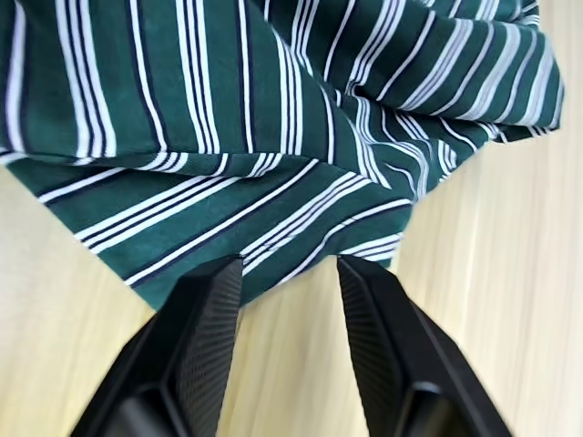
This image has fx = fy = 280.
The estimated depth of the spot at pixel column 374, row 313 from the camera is 65 mm.
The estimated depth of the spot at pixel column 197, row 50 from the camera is 106 mm.
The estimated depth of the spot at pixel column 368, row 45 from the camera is 140 mm.
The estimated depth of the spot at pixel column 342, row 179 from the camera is 141 mm.
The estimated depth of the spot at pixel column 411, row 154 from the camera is 166 mm.
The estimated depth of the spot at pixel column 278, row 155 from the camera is 128 mm.
